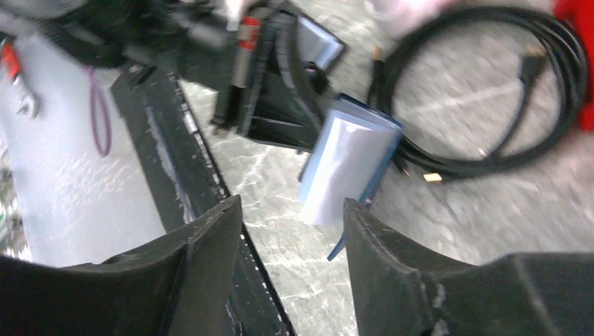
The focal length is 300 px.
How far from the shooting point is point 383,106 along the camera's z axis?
0.942 ft

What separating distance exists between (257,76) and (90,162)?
1.509ft

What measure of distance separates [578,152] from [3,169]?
985 millimetres

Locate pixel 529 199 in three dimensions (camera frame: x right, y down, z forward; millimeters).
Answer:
(180, 26, 239)

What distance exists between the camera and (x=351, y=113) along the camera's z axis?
10.17 inches

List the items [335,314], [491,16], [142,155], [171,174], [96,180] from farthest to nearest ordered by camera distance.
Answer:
[96,180]
[142,155]
[171,174]
[335,314]
[491,16]

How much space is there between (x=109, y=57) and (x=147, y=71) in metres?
0.28

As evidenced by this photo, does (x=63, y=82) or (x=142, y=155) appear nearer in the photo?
(x=142, y=155)

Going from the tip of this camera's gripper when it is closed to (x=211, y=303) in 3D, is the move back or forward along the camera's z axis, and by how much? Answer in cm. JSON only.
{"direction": "back", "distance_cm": 4.7}

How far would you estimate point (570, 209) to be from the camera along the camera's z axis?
0.745ft

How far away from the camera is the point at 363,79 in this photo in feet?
1.01

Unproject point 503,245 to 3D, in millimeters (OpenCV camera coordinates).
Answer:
(164, 64, 245)

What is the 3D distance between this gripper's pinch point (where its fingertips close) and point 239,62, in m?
0.11

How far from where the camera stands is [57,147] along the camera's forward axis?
0.58 meters

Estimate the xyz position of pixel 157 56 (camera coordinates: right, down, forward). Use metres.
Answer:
(-0.107, -0.081, 0.222)

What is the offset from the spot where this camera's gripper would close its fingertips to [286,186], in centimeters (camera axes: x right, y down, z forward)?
(-1.3, 0.4, 19.3)

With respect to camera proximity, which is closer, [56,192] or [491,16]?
[491,16]

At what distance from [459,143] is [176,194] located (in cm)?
35.1

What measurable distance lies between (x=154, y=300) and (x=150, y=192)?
426 mm

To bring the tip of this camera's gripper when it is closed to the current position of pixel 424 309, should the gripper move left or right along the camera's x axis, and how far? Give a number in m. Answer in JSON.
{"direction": "right", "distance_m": 0.027}

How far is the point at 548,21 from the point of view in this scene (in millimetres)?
228

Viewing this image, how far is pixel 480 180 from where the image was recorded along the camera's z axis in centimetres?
25.5

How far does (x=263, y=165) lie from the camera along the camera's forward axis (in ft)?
1.18

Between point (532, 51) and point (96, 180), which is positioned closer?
point (532, 51)

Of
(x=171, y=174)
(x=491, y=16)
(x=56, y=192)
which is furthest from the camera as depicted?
(x=56, y=192)

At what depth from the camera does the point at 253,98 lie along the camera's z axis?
0.750 ft

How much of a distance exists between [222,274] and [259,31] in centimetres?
14.7
